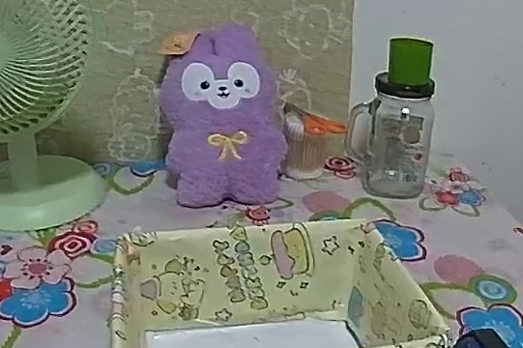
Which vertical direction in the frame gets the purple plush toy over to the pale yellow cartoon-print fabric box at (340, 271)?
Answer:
Down
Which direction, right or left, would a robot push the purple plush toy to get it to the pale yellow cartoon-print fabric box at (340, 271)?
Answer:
Right
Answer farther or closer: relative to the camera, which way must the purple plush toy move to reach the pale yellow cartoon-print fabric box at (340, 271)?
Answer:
Closer
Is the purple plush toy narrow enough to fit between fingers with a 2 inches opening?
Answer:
No
